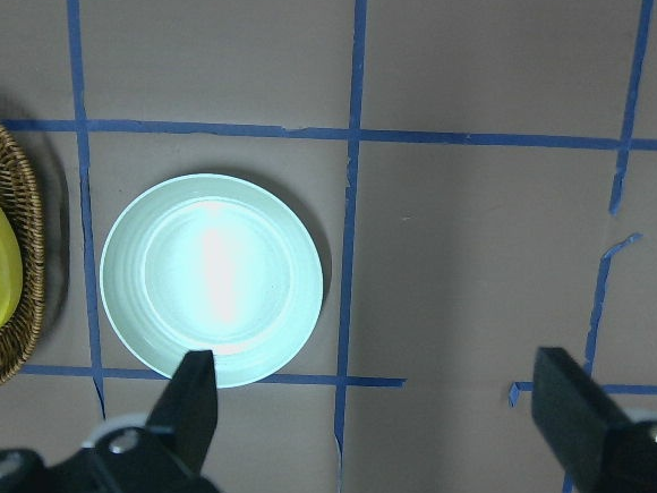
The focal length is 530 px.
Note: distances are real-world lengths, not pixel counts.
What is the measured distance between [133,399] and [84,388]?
4.9 cm

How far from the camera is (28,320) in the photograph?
1.565 feet

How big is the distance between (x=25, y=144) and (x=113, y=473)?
0.458 m

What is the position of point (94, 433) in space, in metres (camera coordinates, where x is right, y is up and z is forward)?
(-0.236, -0.188, 0.541)

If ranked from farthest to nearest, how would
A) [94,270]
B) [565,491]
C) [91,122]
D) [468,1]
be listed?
[565,491] > [94,270] > [91,122] > [468,1]

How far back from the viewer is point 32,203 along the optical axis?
1.460 feet

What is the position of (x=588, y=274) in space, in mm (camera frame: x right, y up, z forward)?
(242, -26, 492)

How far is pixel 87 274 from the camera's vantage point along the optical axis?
0.497 metres

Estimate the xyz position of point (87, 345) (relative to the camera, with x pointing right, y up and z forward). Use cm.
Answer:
(-23.2, -9.5, 51.5)

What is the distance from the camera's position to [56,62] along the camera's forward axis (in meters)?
0.449

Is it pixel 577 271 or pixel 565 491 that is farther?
pixel 565 491

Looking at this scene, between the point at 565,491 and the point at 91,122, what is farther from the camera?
the point at 565,491

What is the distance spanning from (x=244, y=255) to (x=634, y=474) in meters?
0.416

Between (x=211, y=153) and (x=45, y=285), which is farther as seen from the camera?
(x=45, y=285)

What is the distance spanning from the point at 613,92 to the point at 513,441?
347mm

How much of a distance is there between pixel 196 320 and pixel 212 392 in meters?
0.370

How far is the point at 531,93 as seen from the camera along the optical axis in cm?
45.1

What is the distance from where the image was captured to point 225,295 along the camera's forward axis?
0.494 m

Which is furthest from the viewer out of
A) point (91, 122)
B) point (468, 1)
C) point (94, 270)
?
point (94, 270)

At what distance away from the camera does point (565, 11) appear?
43.3 cm

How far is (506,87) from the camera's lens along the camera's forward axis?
0.449 metres

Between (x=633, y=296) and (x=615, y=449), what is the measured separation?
454mm

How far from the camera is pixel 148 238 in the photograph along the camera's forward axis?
1.564 ft
